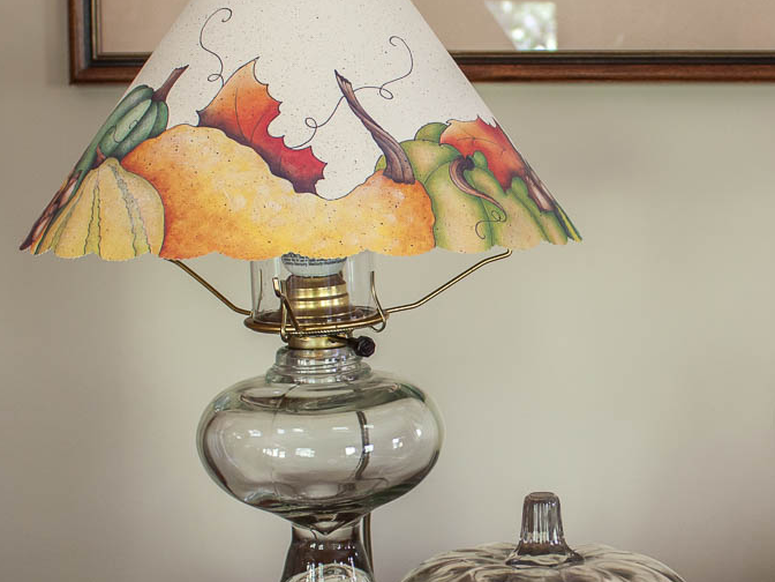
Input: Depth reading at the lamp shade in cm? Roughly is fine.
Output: Maybe 92 centimeters.
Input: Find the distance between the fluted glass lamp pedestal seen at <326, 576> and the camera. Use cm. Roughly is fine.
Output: That's 108 centimeters.
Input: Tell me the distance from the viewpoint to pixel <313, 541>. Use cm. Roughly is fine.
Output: The depth is 108 centimeters.
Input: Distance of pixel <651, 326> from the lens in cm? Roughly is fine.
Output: I'd estimate 130 centimeters.
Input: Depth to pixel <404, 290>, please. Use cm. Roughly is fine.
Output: Estimated at 129 centimeters.
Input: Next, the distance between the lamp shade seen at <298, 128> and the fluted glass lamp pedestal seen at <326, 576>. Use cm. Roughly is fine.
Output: Somewhere around 29 centimeters.
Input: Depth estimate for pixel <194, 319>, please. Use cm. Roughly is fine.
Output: Roughly 131 centimeters from the viewpoint.
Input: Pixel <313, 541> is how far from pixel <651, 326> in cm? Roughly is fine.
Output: Around 34 centimeters.
